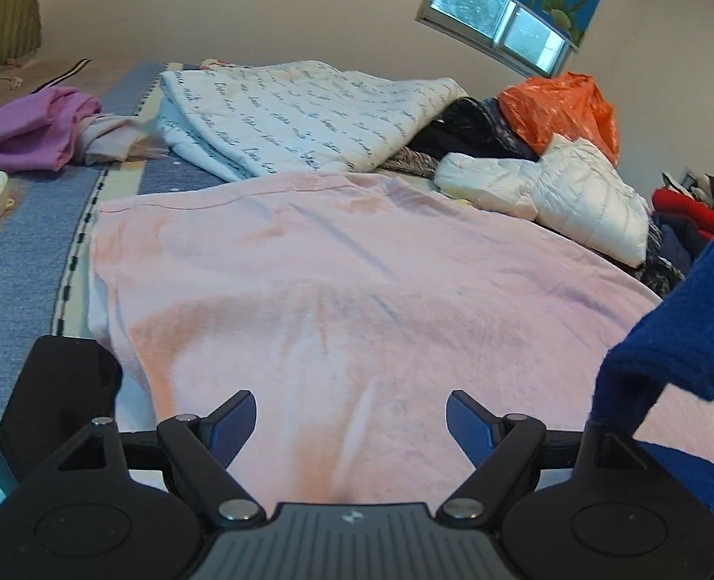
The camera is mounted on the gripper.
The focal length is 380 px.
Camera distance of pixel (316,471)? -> 18.3 centimetres
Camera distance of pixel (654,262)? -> 68.7 centimetres
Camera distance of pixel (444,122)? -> 81.8 centimetres
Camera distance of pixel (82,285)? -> 25.2 centimetres
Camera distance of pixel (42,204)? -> 30.2 centimetres
